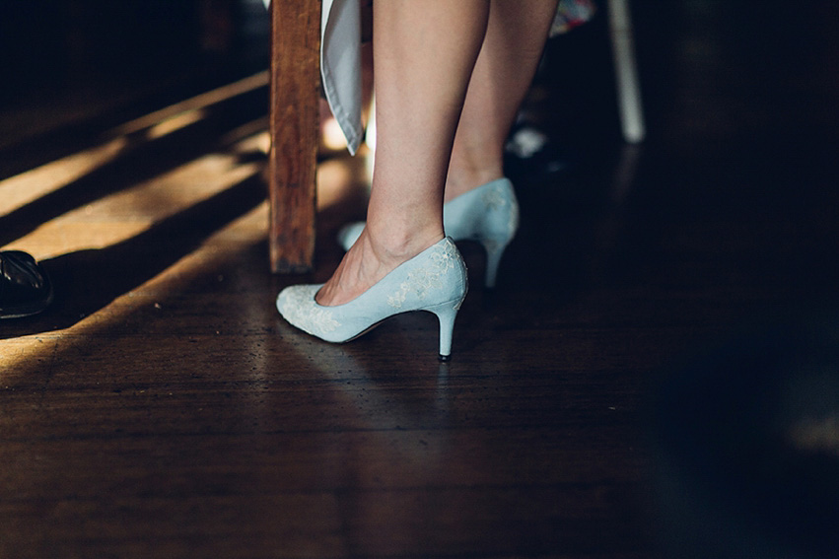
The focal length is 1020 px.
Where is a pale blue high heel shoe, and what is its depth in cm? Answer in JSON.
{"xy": [387, 298], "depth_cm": 119.7}
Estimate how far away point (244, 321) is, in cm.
130.0
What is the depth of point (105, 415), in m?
1.105
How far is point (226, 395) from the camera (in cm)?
114.8
